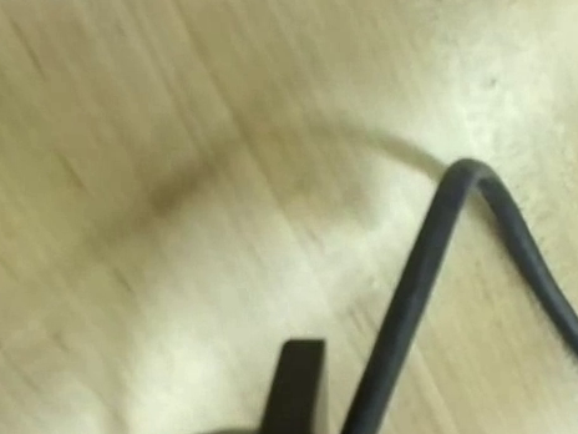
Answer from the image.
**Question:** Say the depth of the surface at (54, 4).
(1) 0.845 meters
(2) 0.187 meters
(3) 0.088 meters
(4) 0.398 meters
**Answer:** 2

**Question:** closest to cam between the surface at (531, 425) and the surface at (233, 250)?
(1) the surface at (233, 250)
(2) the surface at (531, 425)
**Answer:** 1

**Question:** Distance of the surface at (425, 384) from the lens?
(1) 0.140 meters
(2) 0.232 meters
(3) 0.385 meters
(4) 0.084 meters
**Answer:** 2

